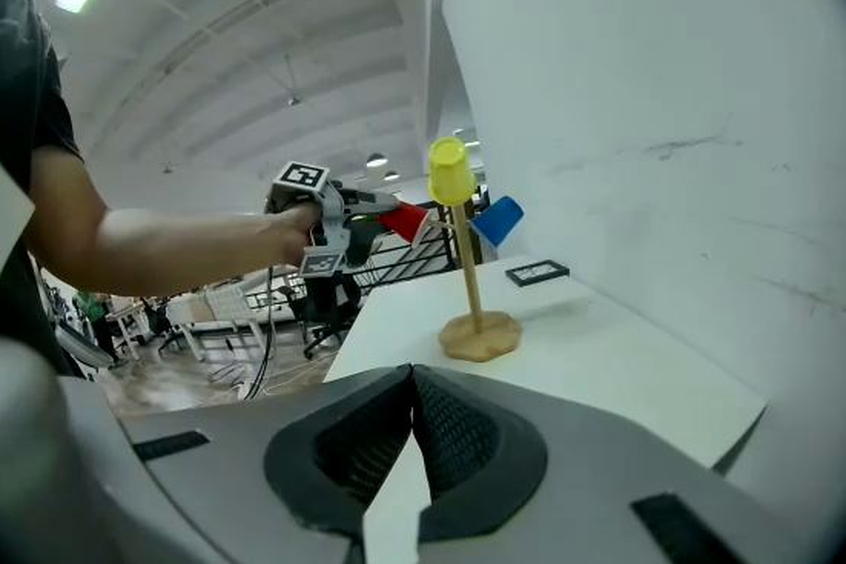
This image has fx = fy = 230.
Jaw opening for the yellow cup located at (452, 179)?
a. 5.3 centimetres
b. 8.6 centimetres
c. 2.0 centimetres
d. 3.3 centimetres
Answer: a
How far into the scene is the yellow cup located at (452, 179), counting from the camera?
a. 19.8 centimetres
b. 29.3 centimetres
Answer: b
